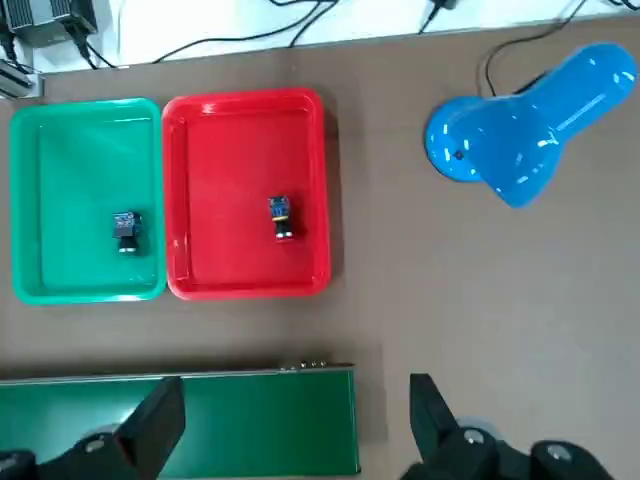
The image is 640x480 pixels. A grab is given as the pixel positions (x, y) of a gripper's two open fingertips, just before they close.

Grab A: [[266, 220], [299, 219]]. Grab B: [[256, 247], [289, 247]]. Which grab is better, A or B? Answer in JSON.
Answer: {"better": "A", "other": "slips"}

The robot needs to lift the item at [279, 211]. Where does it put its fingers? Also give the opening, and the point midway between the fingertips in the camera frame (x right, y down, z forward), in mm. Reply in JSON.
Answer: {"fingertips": [[269, 222], [298, 216]], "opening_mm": 48, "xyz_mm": [-61, -37, 633]}

